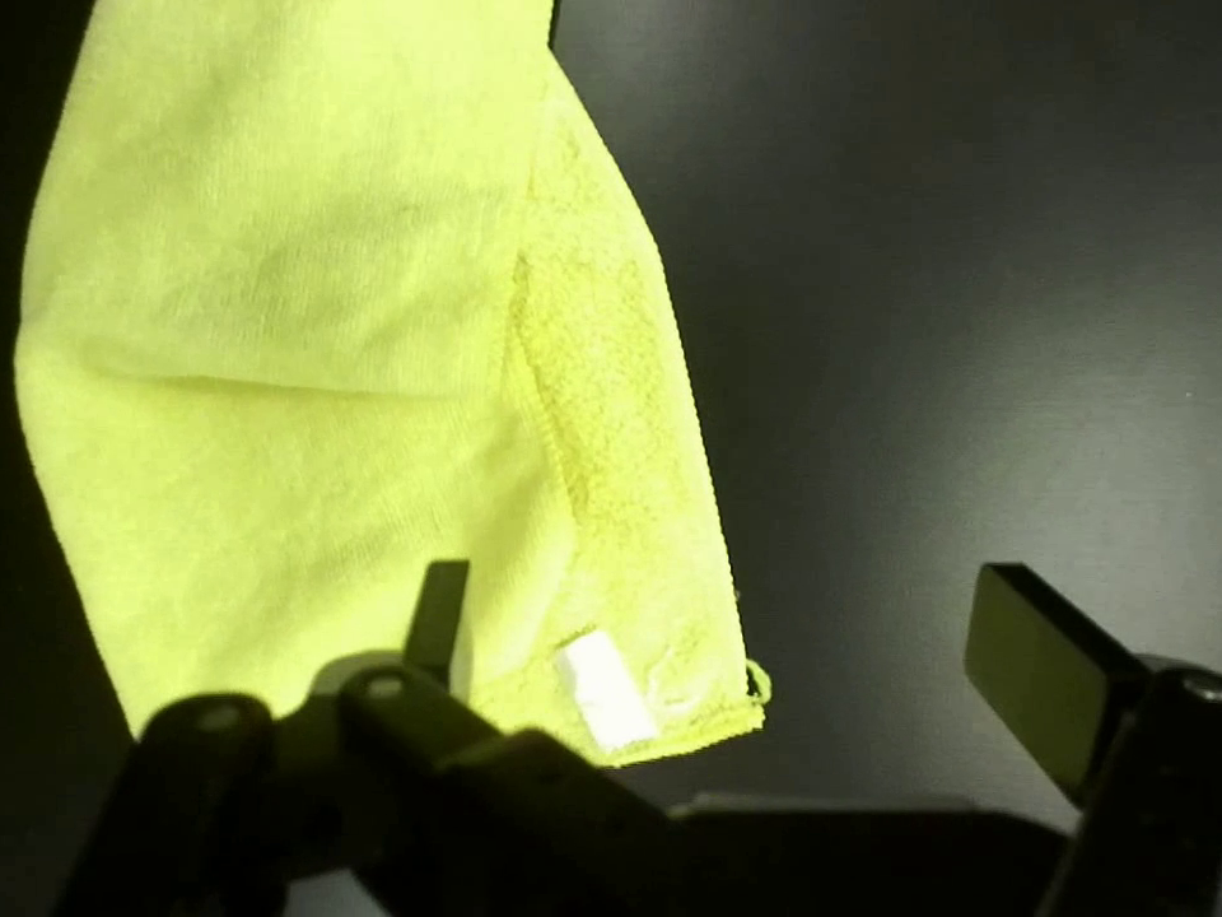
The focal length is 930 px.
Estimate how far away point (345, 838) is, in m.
0.115
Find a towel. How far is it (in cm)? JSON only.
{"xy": [349, 367], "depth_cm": 26.3}
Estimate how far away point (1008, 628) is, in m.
0.147
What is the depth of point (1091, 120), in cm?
26.6
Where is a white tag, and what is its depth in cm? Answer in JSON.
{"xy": [592, 670], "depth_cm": 28.5}
